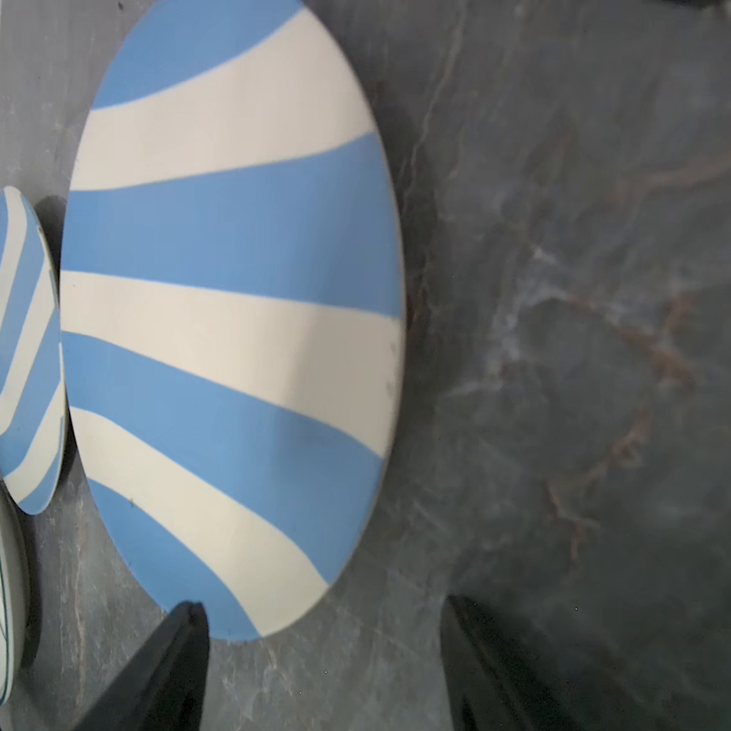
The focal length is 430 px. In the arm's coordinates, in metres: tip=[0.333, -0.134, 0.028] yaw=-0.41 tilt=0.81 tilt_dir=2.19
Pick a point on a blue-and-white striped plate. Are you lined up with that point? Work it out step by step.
Blue-and-white striped plate: at (18, 299)
Where the gripper would land if it went straight down: (383, 582)
Offset right in the image: about -0.290 m
Offset up in the image: about 0.085 m
Image right, in the arm's axes = (cos(yaw), sin(yaw)) = (cos(-0.41), sin(-0.41)) = (0.917, -0.399)
Image up, in the arm's axes = (-sin(yaw), cos(yaw)) = (0.399, 0.917)
Move = offset right * image right + offset up * image up = -0.290 * (0.917, -0.399) + 0.085 * (0.399, 0.917) = (-0.232, 0.194) m
New position = tip + move = (0.333, -0.134) + (-0.232, 0.194) = (0.101, 0.060) m
Distance to move = sqrt((-0.232)^2 + 0.194^2) = 0.302 m
Lined up (within 0.02 m)? 0.302 >= 0.02, so no
